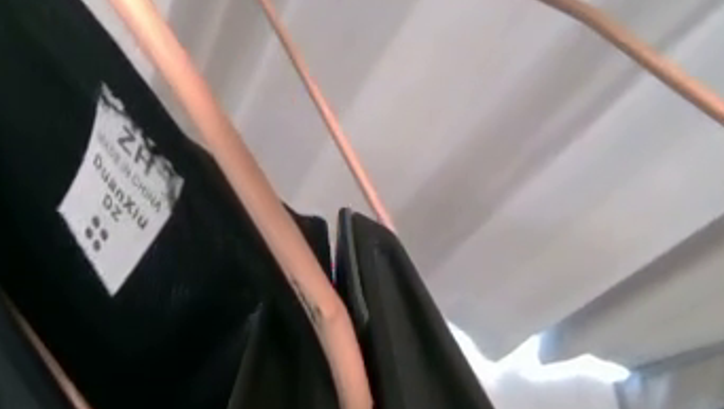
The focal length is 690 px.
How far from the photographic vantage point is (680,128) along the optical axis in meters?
0.85

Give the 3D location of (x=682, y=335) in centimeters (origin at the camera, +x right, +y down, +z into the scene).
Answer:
(60.2, 25.1, 135.8)

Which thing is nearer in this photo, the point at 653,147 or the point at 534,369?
the point at 653,147

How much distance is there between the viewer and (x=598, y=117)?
2.711 feet

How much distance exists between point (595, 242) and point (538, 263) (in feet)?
0.30

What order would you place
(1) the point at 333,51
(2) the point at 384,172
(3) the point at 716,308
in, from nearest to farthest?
(1) the point at 333,51, (2) the point at 384,172, (3) the point at 716,308

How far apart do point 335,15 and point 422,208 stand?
13.59 inches

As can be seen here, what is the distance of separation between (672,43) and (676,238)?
0.38m

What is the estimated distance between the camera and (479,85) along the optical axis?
30.08 inches

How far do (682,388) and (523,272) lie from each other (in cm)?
56.4

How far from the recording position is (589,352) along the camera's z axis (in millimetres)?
1443

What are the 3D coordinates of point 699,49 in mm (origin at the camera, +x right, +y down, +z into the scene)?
(336, -153, 744)

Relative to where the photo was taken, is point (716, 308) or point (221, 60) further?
point (716, 308)

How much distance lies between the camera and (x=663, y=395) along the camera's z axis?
57.75 inches

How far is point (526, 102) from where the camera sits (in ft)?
2.60

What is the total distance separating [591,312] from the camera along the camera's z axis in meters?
1.29

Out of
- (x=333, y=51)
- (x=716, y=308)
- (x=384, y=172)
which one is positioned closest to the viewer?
(x=333, y=51)

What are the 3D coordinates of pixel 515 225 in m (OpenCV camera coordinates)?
(0.216, 0.032, 1.016)

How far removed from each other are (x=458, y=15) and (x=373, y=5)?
83mm

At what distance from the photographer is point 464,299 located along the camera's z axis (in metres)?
1.20

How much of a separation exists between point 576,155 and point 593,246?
8.89 inches

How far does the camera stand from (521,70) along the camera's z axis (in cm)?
74.8
